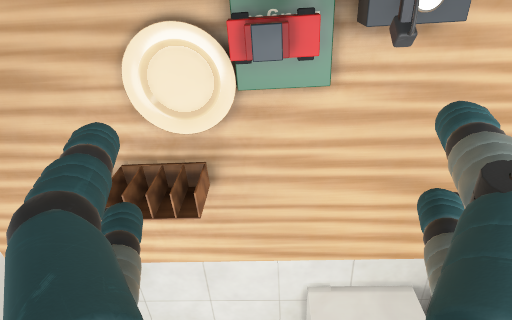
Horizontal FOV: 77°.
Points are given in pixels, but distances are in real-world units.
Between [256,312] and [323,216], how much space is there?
67.28 inches

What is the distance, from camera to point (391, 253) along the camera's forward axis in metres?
0.769

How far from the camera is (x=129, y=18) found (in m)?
0.524

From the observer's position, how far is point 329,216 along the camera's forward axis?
2.358 ft

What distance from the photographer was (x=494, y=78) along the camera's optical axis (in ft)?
1.808

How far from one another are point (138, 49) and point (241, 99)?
7.57 inches

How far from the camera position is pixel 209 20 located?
1.710 ft

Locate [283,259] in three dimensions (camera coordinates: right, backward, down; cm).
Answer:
(6.8, -79.3, 24.7)

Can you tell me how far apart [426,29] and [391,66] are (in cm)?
7.4

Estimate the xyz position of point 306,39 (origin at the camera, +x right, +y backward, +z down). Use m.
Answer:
(0.077, -0.485, -0.183)

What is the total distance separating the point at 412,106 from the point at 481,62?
0.124m

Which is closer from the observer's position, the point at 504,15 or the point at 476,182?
the point at 476,182

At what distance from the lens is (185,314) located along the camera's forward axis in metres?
2.203

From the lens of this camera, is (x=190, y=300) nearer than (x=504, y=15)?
No

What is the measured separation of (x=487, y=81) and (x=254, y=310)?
201.1 centimetres

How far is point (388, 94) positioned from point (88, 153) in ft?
1.859

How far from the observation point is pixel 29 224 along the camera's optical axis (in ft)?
0.215

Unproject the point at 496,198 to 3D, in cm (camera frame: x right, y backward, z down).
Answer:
(4.7, -6.3, 0.8)

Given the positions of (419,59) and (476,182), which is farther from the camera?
(419,59)

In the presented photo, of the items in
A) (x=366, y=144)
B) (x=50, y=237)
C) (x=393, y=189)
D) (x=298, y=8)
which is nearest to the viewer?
(x=50, y=237)

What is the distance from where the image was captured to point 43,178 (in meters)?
0.084

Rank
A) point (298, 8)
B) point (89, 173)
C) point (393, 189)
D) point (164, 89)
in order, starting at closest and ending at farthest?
point (89, 173), point (298, 8), point (164, 89), point (393, 189)

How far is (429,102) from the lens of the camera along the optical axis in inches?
22.71
